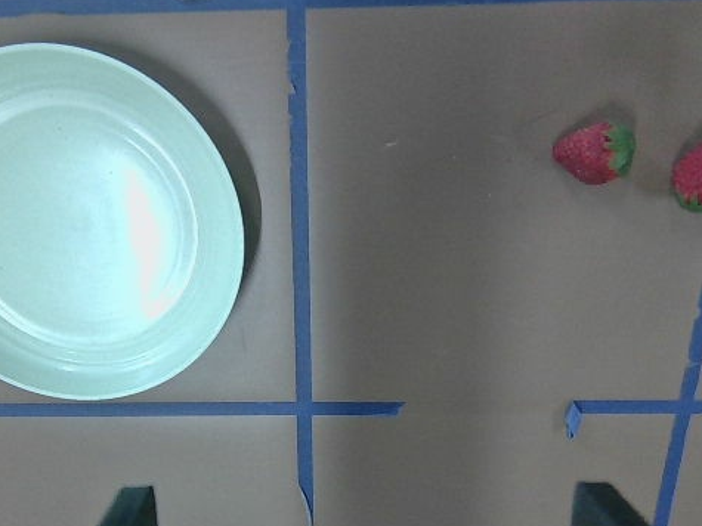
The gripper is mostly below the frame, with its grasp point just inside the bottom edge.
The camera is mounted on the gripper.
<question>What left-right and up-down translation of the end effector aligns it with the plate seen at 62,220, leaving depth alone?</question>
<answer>Roughly 6.3 inches to the left and 2.1 inches up.</answer>
